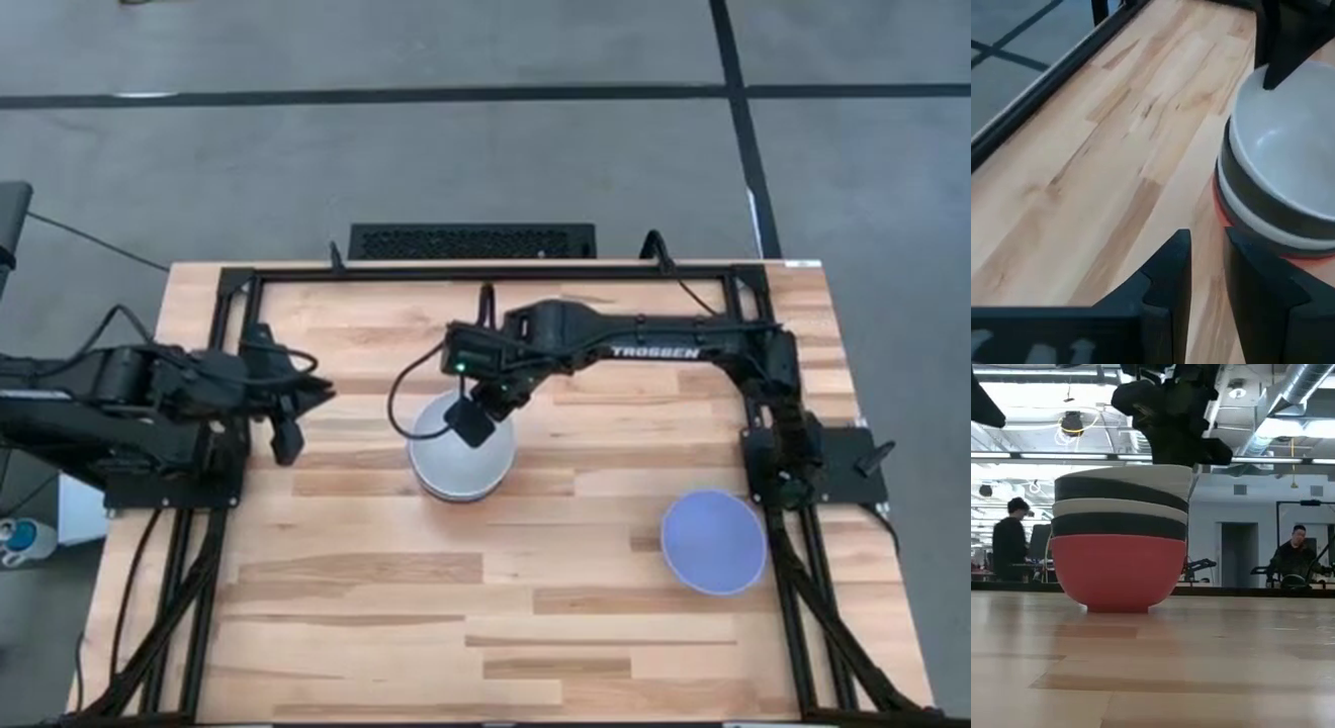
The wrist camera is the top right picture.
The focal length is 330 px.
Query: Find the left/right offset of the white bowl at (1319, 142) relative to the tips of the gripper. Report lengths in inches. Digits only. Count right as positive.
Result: 4.9
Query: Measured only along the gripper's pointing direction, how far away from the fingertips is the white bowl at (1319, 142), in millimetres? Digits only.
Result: 207
